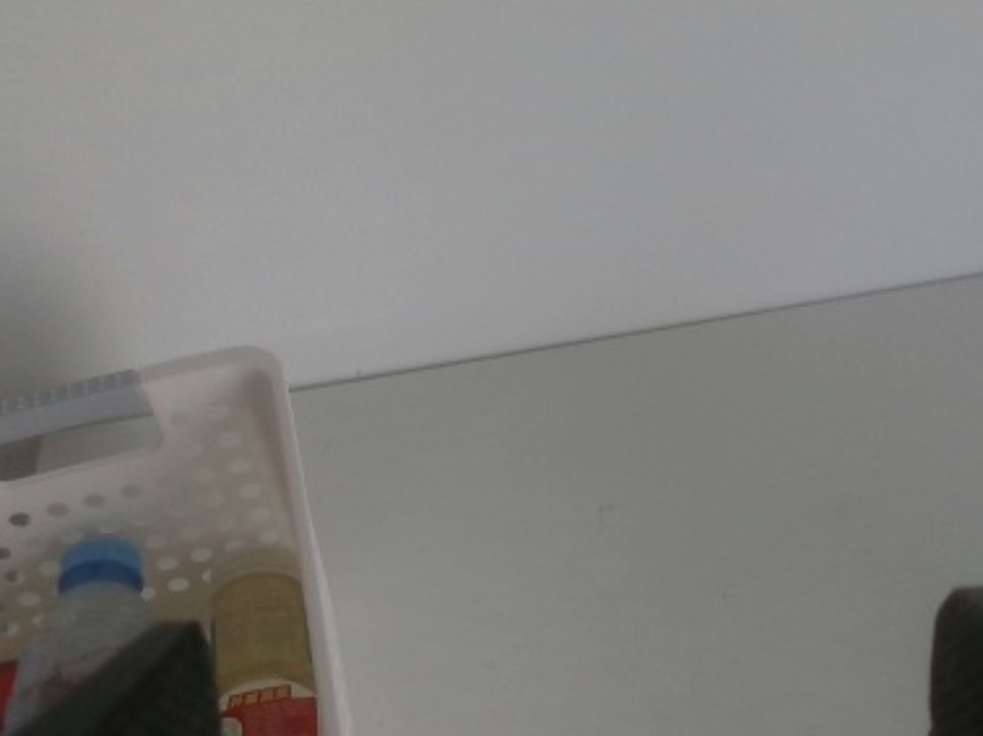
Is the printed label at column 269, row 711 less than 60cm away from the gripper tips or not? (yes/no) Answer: Yes
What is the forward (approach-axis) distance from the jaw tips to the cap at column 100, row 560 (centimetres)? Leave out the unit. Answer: 32.5
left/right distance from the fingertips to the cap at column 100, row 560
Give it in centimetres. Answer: left by 18.7
